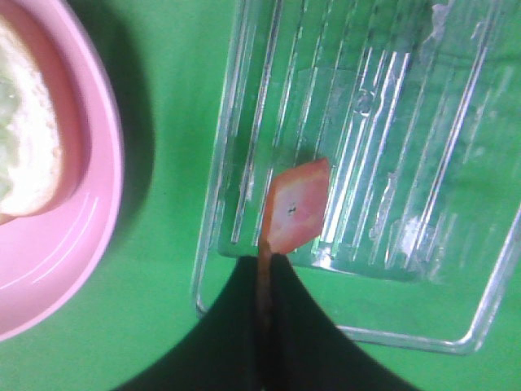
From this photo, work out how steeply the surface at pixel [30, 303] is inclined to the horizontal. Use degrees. Approximately 65 degrees
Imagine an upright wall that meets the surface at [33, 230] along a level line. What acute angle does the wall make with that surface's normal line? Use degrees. Approximately 8 degrees
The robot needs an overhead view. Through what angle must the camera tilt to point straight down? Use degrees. Approximately 20 degrees
